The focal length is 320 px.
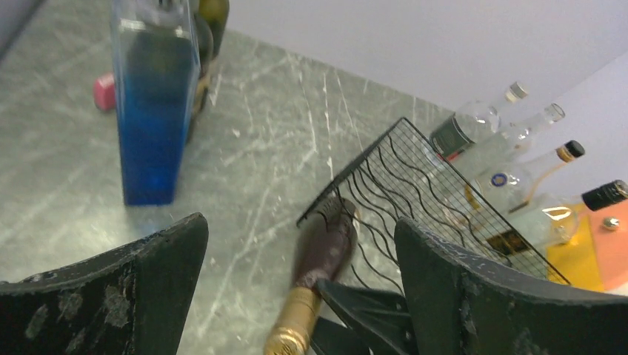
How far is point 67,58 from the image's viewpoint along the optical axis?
0.47 m

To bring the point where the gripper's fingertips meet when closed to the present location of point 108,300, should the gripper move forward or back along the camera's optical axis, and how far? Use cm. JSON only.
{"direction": "back", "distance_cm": 7.3}

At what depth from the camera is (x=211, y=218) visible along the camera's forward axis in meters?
0.45

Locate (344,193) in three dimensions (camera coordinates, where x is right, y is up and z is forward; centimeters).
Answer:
(5.7, -2.5, 58.0)

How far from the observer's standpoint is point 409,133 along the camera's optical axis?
75.9 cm

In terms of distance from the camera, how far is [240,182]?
0.50m

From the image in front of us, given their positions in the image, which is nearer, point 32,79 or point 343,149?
point 32,79

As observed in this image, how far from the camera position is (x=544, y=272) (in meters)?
0.56

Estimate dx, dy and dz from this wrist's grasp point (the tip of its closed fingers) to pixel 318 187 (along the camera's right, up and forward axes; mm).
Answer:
(15, 3, 412)

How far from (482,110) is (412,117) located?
183 millimetres

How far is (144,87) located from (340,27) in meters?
0.54

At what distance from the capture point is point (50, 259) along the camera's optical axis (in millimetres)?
350

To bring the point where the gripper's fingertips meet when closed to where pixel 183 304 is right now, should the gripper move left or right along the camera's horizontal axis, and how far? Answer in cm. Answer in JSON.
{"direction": "left", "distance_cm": 4.3}

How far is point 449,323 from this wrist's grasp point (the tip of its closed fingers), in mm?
79

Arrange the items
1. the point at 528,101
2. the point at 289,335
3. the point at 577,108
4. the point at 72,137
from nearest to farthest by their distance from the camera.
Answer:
1. the point at 289,335
2. the point at 72,137
3. the point at 577,108
4. the point at 528,101

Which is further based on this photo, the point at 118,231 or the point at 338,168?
the point at 338,168

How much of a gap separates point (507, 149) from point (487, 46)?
302 millimetres

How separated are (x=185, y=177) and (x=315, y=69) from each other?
0.40 m

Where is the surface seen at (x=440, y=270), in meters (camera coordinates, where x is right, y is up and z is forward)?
(0.037, -0.027, 0.094)

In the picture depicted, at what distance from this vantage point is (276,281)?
44.7 cm

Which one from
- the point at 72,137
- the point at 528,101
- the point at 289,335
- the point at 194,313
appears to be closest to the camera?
the point at 289,335

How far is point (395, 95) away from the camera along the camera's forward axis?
2.662ft

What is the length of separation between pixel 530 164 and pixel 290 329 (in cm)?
52.8

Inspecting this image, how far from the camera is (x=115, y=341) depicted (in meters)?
0.08

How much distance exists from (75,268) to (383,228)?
536mm

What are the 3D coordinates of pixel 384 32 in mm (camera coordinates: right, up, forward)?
(158, 324, 701)

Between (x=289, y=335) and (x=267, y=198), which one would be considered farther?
(x=267, y=198)
